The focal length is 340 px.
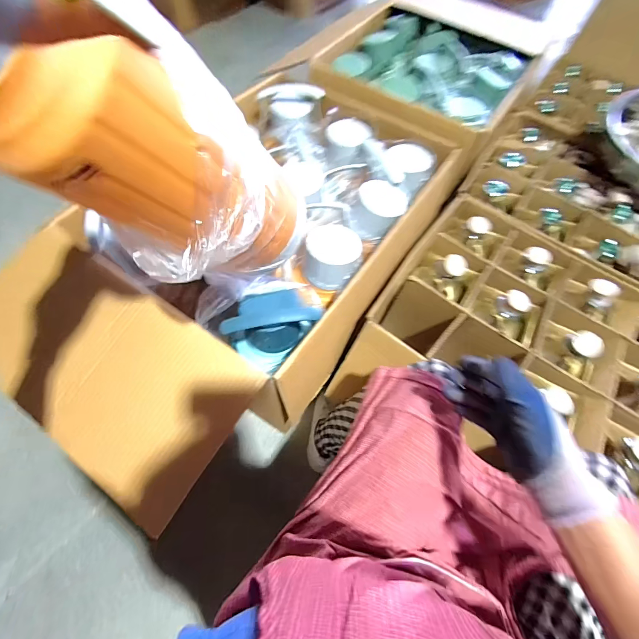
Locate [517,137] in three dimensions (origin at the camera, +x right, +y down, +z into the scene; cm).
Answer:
(58.8, -53.9, 100.5)

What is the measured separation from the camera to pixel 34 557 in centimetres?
73.8

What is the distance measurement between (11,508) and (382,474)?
2.891 feet

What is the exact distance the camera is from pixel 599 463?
0.453 metres

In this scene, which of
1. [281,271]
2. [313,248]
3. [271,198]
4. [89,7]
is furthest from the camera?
[281,271]

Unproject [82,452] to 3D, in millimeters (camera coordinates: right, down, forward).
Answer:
(-341, 192, 487)

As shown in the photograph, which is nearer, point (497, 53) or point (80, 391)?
point (80, 391)

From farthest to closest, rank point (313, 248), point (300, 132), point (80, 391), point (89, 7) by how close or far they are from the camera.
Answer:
point (300, 132) > point (313, 248) > point (80, 391) > point (89, 7)

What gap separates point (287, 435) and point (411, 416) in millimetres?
518

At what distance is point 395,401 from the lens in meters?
0.487

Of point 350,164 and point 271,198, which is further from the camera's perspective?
point 350,164

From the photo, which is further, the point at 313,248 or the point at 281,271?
the point at 281,271

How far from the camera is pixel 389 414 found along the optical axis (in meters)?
0.478

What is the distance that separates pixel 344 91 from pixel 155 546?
1.163 m

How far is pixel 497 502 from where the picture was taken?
1.612 feet

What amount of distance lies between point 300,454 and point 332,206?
2.084ft

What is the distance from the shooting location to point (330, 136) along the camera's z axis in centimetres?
82.0

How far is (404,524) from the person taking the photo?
43.6 centimetres

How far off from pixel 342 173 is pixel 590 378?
0.684 metres

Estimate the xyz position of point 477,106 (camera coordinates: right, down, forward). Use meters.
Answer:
(0.409, -0.550, 0.876)

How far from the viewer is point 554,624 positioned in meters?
0.383

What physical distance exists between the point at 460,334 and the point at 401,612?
23.80 inches

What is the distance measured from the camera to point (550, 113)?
3.306 feet
